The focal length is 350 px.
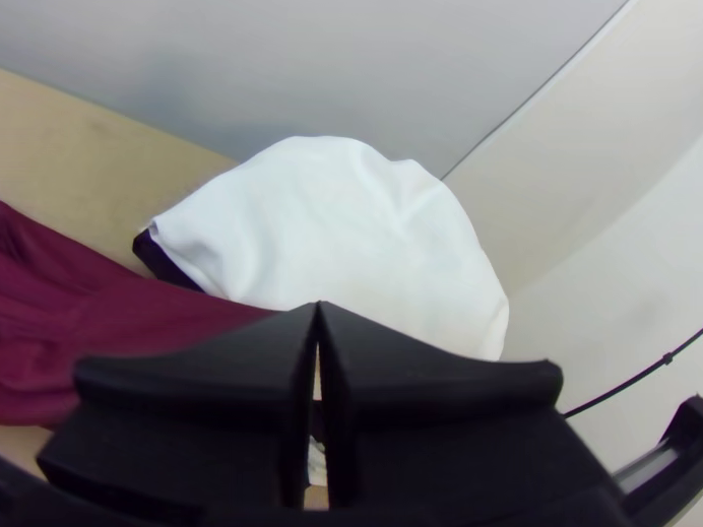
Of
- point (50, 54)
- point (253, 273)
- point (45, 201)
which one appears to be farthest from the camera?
point (50, 54)

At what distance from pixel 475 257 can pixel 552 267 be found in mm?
1284

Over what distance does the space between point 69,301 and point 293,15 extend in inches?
15.82

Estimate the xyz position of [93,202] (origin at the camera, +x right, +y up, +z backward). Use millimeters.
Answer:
(-243, 51, -261)

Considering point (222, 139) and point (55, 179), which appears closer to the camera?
point (55, 179)

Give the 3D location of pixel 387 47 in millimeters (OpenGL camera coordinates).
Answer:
(57, 300, -420)

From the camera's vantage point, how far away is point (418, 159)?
0.62 m

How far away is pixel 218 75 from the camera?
1.282ft

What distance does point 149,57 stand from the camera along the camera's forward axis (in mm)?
334

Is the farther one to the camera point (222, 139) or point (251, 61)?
point (222, 139)

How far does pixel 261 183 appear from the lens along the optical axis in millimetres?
229

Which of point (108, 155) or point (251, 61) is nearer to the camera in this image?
point (108, 155)

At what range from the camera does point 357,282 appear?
20.2cm

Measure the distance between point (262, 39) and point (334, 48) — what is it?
3.90 inches

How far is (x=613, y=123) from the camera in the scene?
65.3 centimetres

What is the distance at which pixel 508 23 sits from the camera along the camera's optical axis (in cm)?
41.2

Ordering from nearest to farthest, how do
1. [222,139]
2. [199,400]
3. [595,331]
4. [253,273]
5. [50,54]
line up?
1. [199,400]
2. [253,273]
3. [50,54]
4. [222,139]
5. [595,331]

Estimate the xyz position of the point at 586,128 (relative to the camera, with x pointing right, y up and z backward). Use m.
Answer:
(0.574, 0.297, -0.650)

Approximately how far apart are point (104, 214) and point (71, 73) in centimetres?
25.1

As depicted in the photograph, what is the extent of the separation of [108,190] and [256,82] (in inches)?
9.95

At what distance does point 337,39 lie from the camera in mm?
393

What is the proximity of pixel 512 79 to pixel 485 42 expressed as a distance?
0.353ft

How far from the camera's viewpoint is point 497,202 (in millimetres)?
804
